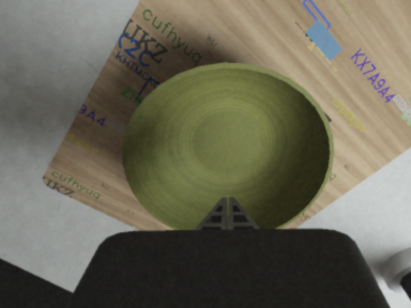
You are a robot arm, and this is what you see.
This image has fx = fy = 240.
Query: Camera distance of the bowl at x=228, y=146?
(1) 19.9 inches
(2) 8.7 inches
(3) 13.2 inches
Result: 2
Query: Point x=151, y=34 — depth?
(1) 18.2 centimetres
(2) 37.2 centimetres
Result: 1
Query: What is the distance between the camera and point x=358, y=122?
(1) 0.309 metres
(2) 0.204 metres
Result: 2
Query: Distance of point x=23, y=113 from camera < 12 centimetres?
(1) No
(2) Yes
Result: 1
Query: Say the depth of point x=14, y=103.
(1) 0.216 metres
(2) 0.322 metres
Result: 1
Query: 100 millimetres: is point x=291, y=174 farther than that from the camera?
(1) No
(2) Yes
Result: 2
